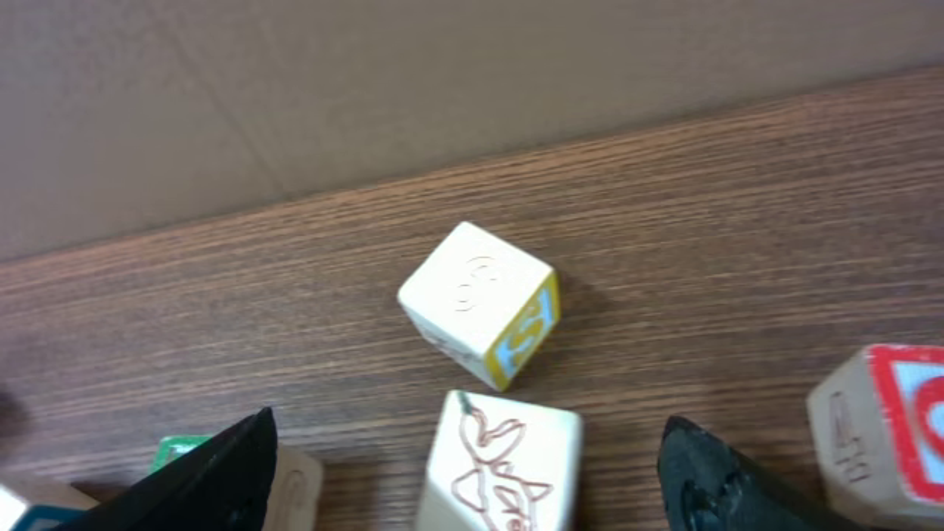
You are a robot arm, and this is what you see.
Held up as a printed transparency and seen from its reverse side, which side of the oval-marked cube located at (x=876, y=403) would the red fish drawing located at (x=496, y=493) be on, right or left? right
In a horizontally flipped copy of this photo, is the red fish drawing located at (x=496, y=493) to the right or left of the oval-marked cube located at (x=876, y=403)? right
